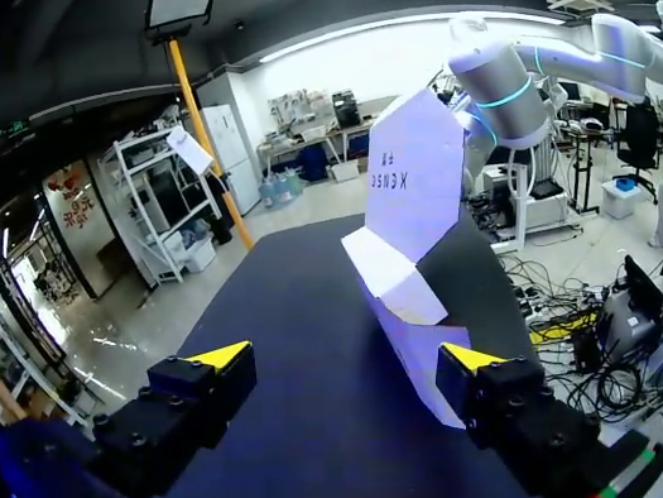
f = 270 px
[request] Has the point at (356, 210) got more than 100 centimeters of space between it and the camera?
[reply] Yes.
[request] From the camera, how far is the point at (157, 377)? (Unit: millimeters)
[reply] It's 70 millimeters away.
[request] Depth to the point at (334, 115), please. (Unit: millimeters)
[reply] Approximately 4262 millimeters.
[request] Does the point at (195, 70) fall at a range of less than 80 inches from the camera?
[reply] No.
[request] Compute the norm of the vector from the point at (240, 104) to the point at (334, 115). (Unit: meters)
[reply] Estimated: 1.727 meters.
